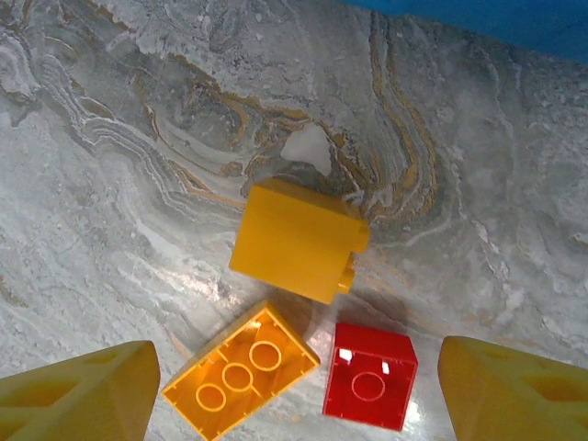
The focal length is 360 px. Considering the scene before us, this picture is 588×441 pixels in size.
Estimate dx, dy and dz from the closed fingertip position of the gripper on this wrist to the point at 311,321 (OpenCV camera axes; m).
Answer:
(0.006, 0.009, 0.067)

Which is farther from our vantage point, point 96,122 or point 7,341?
point 7,341

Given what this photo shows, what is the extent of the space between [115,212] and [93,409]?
4.47 inches

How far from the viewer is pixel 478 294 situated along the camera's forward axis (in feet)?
0.49

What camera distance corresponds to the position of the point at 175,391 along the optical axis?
5.96 inches

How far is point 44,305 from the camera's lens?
17.8 cm

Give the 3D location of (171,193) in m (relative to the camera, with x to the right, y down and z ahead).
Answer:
(-0.055, -0.012, 0.158)

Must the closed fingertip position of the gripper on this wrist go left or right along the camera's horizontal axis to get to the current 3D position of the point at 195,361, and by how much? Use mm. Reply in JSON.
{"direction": "left", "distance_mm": 43}

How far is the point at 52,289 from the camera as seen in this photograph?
0.18 meters

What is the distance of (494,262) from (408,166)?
0.05 meters

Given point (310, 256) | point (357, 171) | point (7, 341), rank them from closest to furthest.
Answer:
point (310, 256) < point (357, 171) < point (7, 341)

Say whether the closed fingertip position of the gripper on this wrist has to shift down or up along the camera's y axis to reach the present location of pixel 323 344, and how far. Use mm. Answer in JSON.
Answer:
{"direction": "down", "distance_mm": 20}

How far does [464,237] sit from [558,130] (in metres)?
0.05

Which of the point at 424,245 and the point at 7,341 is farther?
the point at 7,341

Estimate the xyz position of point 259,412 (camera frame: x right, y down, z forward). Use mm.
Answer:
(-17, 94, 174)

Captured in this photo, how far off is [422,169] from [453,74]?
1.44 inches

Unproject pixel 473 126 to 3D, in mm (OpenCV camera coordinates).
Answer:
(68, -36, 136)

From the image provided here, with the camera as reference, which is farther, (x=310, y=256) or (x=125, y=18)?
(x=125, y=18)

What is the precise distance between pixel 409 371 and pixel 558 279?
0.07 metres

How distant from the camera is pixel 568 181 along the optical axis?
0.14m

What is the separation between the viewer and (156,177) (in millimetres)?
157

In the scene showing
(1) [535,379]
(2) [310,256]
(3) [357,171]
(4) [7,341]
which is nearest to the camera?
(1) [535,379]

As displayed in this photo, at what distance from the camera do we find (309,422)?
0.17 meters

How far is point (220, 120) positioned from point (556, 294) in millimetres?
154

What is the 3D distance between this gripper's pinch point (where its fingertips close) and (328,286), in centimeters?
3.4

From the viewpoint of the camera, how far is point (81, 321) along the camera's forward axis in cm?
17.7

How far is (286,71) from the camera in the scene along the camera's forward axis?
0.14m
